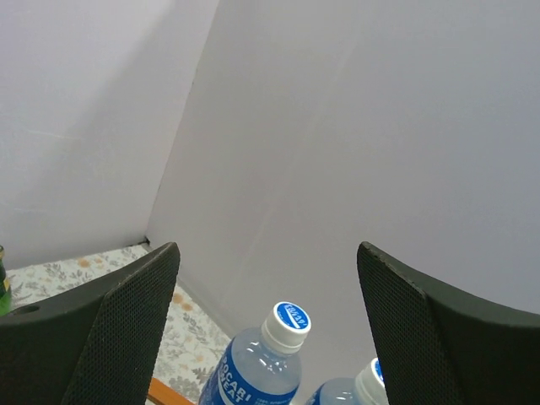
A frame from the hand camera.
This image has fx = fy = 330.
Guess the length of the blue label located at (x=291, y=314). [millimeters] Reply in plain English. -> 26 mm, roughly.
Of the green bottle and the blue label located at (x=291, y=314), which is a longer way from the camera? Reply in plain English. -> The green bottle is further.
